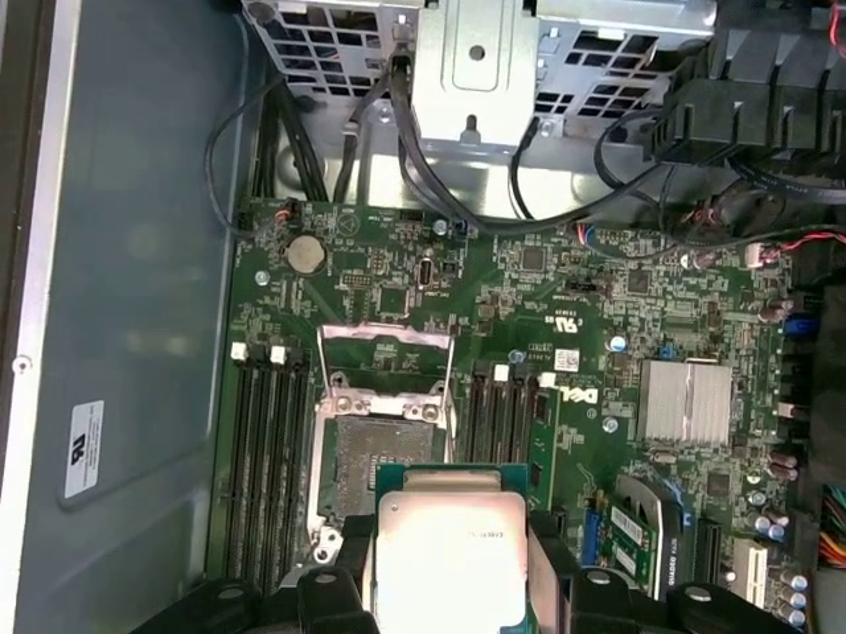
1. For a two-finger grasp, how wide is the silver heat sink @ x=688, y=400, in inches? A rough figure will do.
Around 2 inches.
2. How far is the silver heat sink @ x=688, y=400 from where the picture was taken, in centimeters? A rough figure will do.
Around 27 centimeters.
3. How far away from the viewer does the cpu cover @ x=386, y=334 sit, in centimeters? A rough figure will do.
Around 28 centimeters.
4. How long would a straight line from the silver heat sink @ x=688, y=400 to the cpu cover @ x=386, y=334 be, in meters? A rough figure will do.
Around 0.16 meters.
